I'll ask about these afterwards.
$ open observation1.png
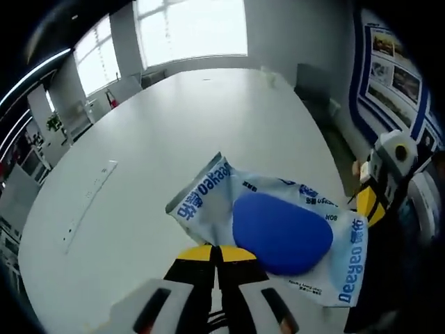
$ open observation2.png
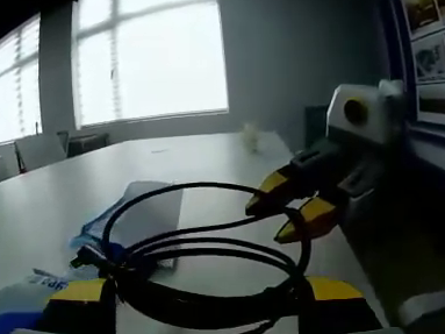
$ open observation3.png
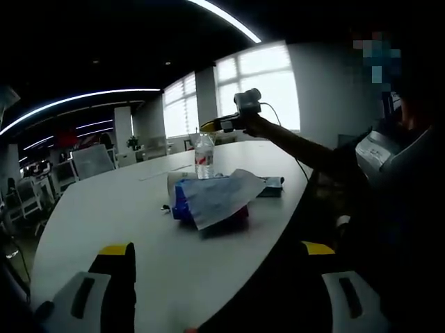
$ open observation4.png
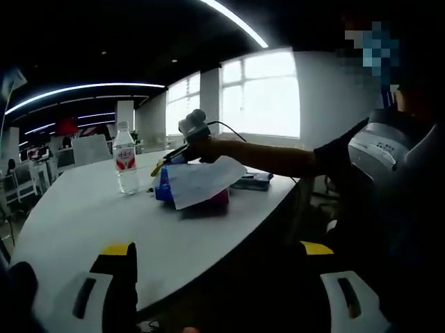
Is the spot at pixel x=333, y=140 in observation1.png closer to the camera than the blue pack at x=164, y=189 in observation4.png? No.
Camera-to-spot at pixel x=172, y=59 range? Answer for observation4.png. 274.9 cm.
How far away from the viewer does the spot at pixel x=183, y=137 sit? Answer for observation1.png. 38.6 cm.
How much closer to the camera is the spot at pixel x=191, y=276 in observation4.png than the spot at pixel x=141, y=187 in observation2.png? 21.6 cm.
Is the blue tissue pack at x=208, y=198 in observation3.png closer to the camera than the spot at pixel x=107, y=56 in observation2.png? Yes.
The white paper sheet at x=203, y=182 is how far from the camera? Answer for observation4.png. 25.6 cm.
